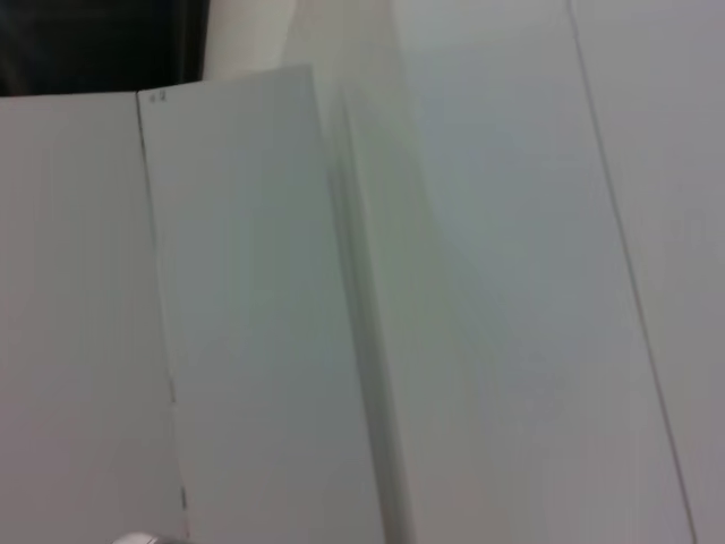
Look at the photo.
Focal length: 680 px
Input: The white wall located at <532, 227> from the pale grey flat panel located at <244, 319>, distance? Answer in feet.
Output: 2.6 ft.
Input: Looking at this photo, is the white wall located at <532, 227> farther from the camera than the surface at <109, 399>? Write 1 for yes and 0 for no.
Output: 0
Input: Pick the nearer of the surface at <694, 290> and the surface at <272, 221>.
Output: The surface at <694, 290>.
Input: how far away is the pale grey flat panel located at <244, 319> from the camera in this shot
Answer in feet.
Output: 4.6 ft.
Input: Find how much deeper the surface at <158, 73> is than the surface at <144, 503> in this image. Answer in feet.
Output: 6.0 ft.
